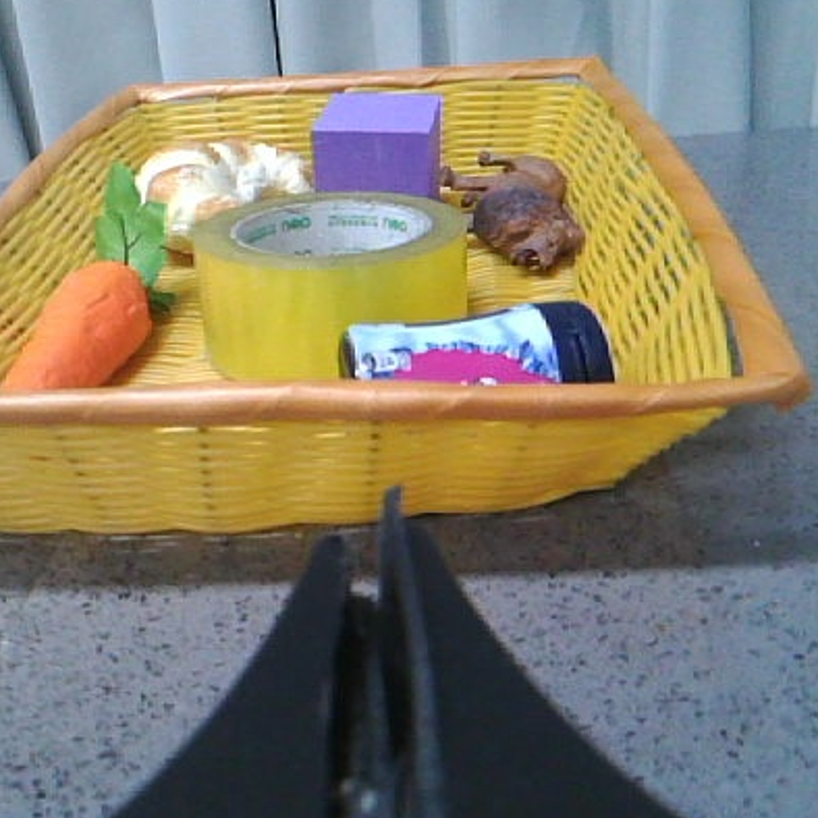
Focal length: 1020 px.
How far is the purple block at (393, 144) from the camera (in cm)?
50.6
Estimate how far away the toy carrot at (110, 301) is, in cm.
41.0
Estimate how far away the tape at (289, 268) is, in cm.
39.2
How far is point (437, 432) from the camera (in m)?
0.26
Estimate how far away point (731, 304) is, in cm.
29.0
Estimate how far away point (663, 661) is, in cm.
24.9
